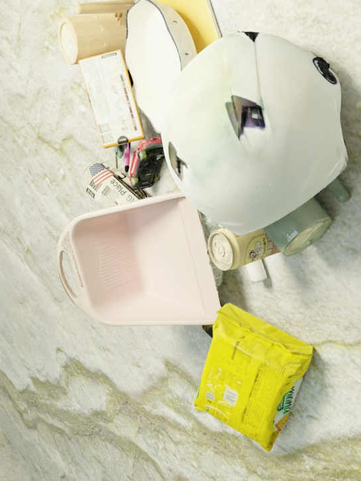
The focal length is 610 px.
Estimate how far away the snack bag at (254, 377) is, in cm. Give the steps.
Edge pixels: (273, 326), (223, 422)
Actual size ≈ 17.1 cm
Size in the image = √((273 − 223)² + (422 − 326)²) = 108 px
Depth = focal length × actual size ÷ size in the image = 610 × 17.1 ÷ 108 = 96.6 cm
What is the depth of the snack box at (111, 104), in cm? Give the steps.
Edge pixels: (98, 54), (123, 143)
Actual size ≈ 15.8 cm
Size in the image = √((123 − 98)² + (143 − 54)²) = 92 px
Depth = focal length × actual size ÷ size in the image = 610 × 15.8 ÷ 92 = 104.8 cm
